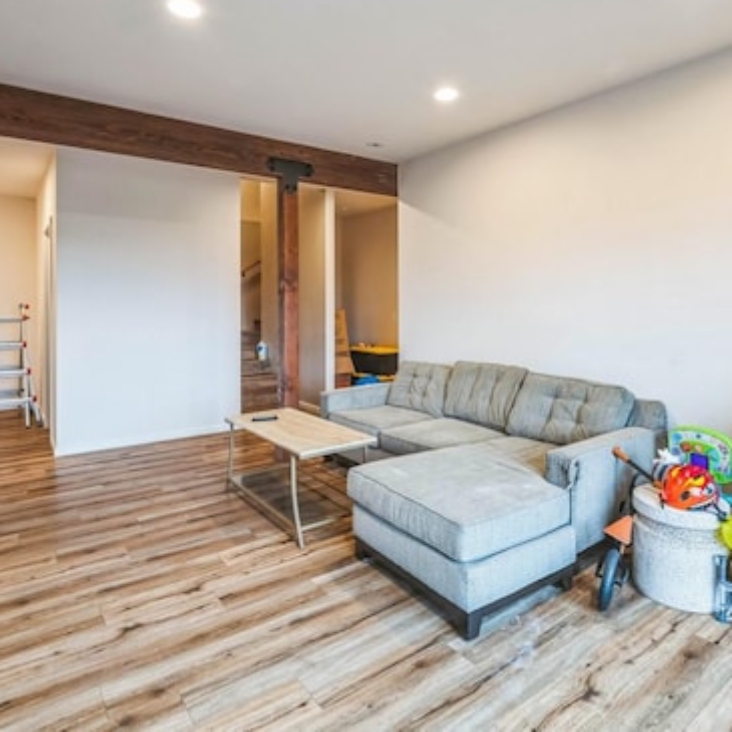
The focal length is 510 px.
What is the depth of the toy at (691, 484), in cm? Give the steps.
Endpoints: (657, 487), (717, 487)
True size: about 26.0 cm
Size in the image = 717 - 657 = 60 px
Depth = focal length * true size / size in the image = 510 * 26.0 / 60 = 221.0 cm
